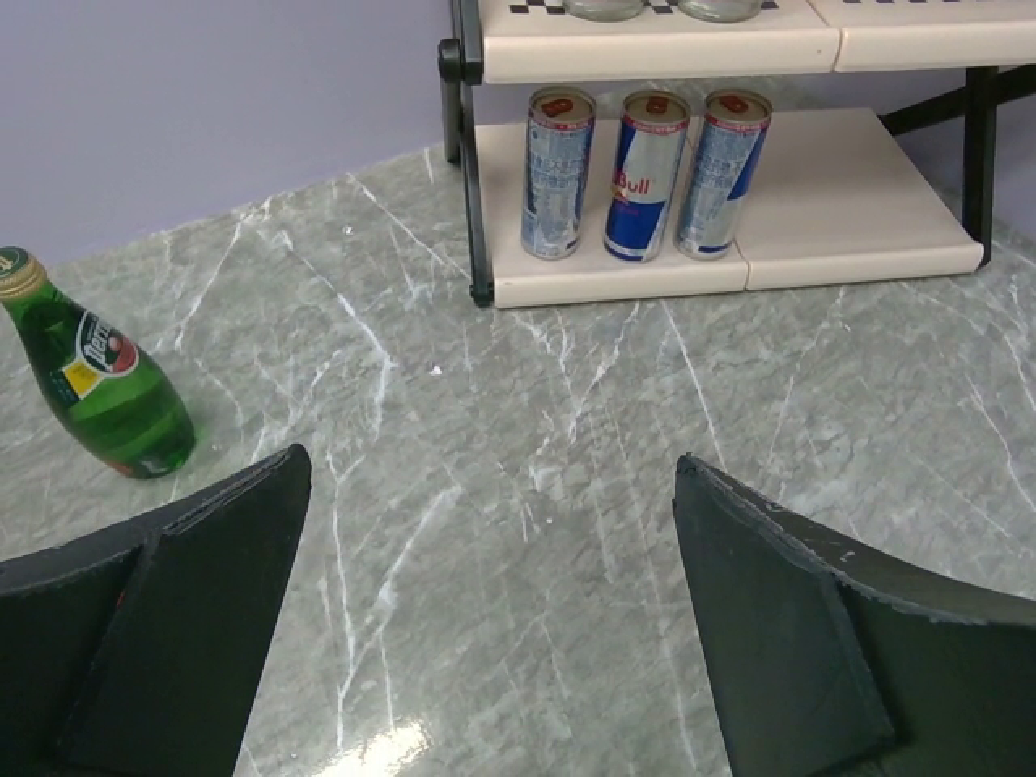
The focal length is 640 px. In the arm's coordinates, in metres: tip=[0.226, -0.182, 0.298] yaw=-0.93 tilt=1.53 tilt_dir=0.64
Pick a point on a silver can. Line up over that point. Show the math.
Silver can: pixel (559, 130)
Spot straight below the gripper: (488, 713)
Offset right in the picture ≈ 0.037 m
Offset up in the picture ≈ 0.361 m
Picture right, in the arm's axes = (cos(yaw), sin(yaw)) = (cos(-0.93), sin(-0.93)) = (0.598, -0.802)
Picture up, in the arm's axes = (-sin(yaw), cos(yaw)) = (0.802, 0.598)
Move = offset right × picture right + offset up × picture up = 0.037 × (0.598, -0.802) + 0.361 × (0.802, 0.598) = (0.312, 0.186) m
New position = tip + move = (0.226, -0.182) + (0.312, 0.186) = (0.538, 0.004) m
Length of the move = √(0.312² + 0.186²) = 0.363 m
Lined up before the move (within 0.02 m)? 0.363 ≥ 0.02, so no
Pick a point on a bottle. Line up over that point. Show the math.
Bottle: pixel (109, 395)
Spot straight below the gripper: (488, 713)
Offset right in the picture ≈ -0.241 m
Offset up in the picture ≈ 0.155 m
Picture right, in the arm's axes = (cos(yaw), sin(yaw)) = (cos(-0.93), sin(-0.93)) = (0.598, -0.802)
Picture up, in the arm's axes = (-sin(yaw), cos(yaw)) = (0.802, 0.598)
Move = offset right × picture right + offset up × picture up = -0.241 × (0.598, -0.802) + 0.155 × (0.802, 0.598) = (-0.020, 0.286) m
New position = tip + move = (0.226, -0.182) + (-0.020, 0.286) = (0.206, 0.104) m
Length of the move = √((-0.020)² + 0.286²) = 0.287 m
Lined up before the move (within 0.02 m)? 0.287 ≥ 0.02, so no
